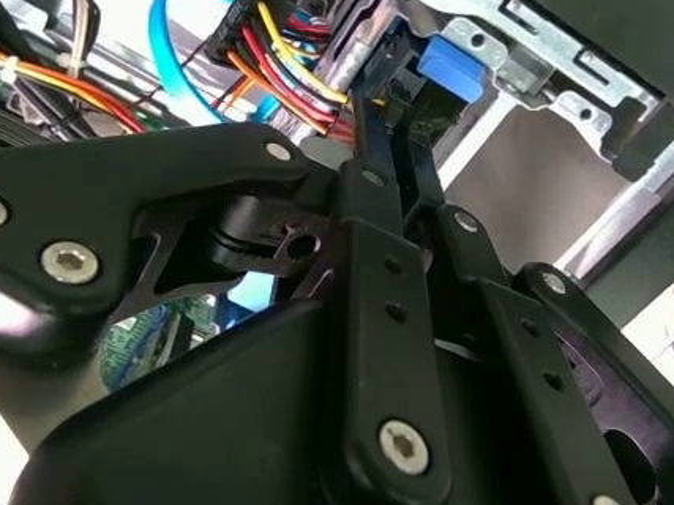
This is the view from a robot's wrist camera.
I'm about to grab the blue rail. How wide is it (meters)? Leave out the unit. 0.011
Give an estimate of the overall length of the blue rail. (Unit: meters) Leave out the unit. 0.017
